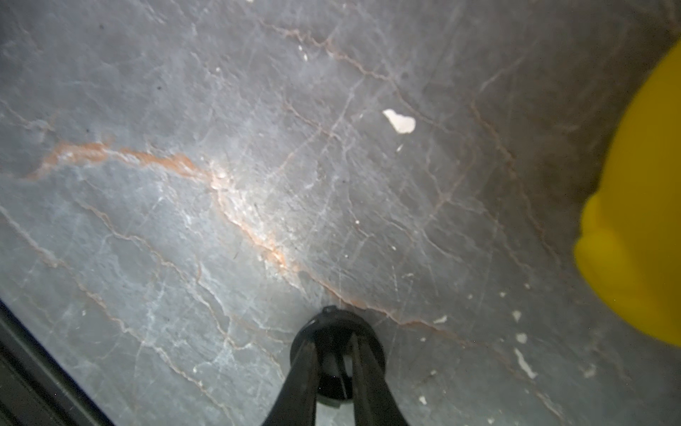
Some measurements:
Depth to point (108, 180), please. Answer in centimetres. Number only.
9.8

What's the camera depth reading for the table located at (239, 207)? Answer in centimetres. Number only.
9.4

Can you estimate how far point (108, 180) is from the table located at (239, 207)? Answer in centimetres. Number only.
5.7

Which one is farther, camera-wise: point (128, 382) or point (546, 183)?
point (128, 382)

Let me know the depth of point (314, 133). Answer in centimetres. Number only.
8.6

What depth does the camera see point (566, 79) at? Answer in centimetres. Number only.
7.5

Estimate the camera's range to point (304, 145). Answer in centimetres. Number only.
8.7

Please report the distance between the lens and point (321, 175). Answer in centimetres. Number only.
8.8

